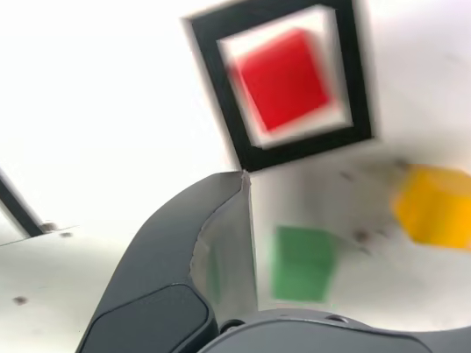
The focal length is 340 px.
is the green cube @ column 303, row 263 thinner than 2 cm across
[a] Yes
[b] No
[b] No
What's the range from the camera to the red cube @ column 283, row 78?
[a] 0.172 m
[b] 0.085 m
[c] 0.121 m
[a] 0.172 m
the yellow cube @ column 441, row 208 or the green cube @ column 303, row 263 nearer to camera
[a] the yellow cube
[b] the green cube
[a] the yellow cube
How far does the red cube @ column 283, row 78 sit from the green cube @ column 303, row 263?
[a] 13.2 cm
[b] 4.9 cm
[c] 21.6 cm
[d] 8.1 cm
[a] 13.2 cm
